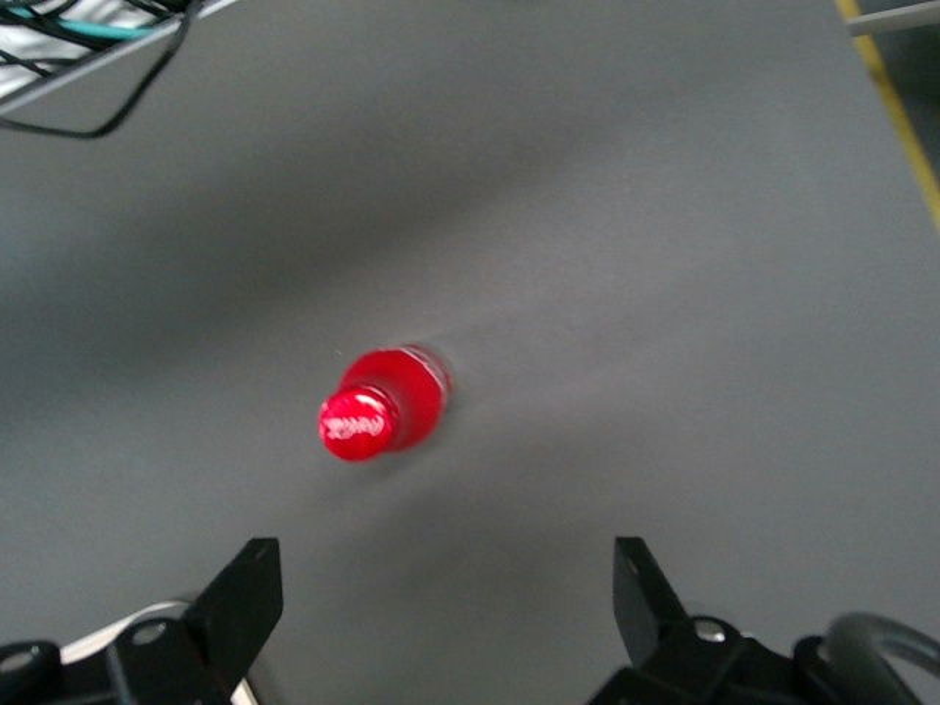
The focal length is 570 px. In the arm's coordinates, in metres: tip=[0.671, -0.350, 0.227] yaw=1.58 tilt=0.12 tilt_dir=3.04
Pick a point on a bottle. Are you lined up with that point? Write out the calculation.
Bottle: at (376, 409)
Where the gripper would land: (461, 427)
Error right in the image ≈ -0.025 m
Error up in the image ≈ 0.033 m
Image right, in the arm's axes = (cos(yaw), sin(yaw)) = (cos(1.58), sin(1.58)) = (-0.009, 1.000)
Image up, in the arm's axes = (-sin(yaw), cos(yaw)) = (-1.000, -0.009)
Move = error right · image right + error up · image up = -0.025 · (-0.009, 1.000) + 0.033 · (-1.000, -0.009) = (-0.033, -0.025) m
Target = tip + move = (0.671, -0.350) + (-0.033, -0.025) = (0.638, -0.375) m
Length of the move = √((-0.033)² + (-0.025)²) = 0.041 m
Lined up (within 0.02 m)? 0.041 ≥ 0.02, so no
